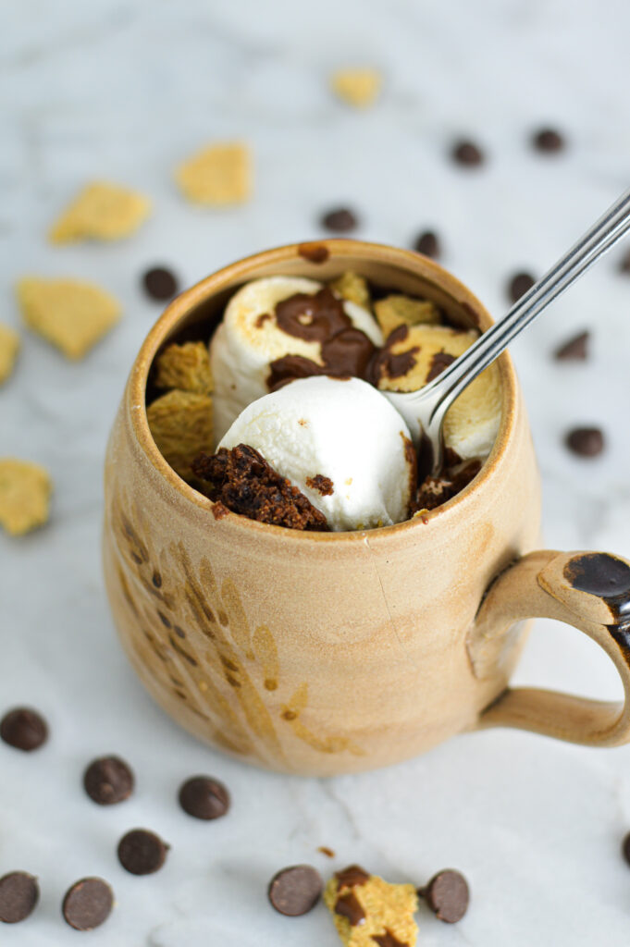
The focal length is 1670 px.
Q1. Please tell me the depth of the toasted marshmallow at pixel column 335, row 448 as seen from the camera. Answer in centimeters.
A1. 32.7 cm

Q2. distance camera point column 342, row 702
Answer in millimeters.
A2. 331 mm

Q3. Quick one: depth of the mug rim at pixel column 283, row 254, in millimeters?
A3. 358 mm

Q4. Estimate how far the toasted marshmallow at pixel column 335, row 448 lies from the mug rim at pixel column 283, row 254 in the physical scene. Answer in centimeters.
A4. 5.3 cm

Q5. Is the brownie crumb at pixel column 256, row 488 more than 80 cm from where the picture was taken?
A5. No

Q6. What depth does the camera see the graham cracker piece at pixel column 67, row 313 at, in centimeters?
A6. 46.0 cm

